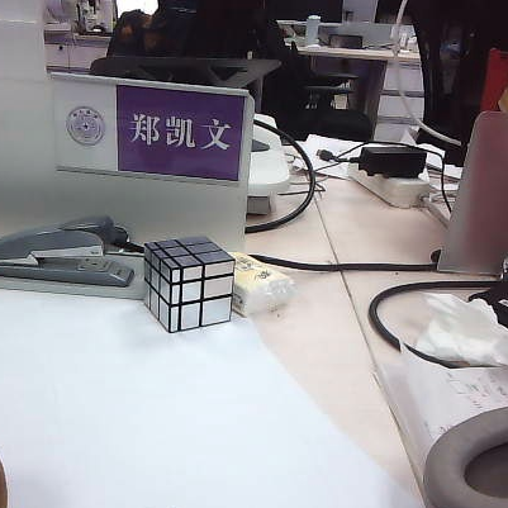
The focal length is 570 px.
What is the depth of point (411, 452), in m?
0.356
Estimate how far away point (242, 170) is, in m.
0.566
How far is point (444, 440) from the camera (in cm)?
30.4
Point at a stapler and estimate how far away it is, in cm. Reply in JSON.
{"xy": [56, 252], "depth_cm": 52.7}
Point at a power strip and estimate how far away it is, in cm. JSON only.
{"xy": [399, 191], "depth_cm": 80.4}
